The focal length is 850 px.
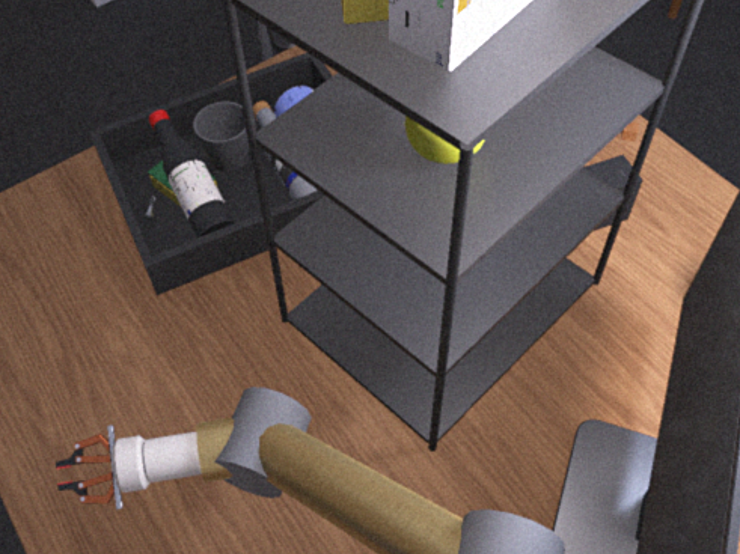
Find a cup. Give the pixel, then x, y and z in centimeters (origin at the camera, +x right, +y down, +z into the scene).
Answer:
(223, 127), at (-24.0, -24.7, 138.0)

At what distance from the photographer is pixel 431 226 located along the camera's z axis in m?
0.83

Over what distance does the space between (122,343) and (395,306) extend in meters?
0.44

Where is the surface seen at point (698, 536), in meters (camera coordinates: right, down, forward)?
(0.257, 0.204, 0.700)

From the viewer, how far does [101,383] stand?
116.6 cm

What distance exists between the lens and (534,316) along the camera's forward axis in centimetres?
120.7

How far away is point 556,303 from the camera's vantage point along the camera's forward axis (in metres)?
1.22

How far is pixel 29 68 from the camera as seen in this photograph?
8.758 feet

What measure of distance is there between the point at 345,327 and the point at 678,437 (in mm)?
471

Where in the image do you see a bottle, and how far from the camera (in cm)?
(190, 179), 124.9 cm

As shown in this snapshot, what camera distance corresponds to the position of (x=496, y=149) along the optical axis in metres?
0.89

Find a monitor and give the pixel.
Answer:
[684, 470]

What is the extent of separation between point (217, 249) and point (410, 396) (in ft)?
1.15

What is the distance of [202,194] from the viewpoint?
124.1 cm

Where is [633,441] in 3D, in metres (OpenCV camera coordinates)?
(0.328, 0.206, 1.105)

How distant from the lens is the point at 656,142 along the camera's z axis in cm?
140.0
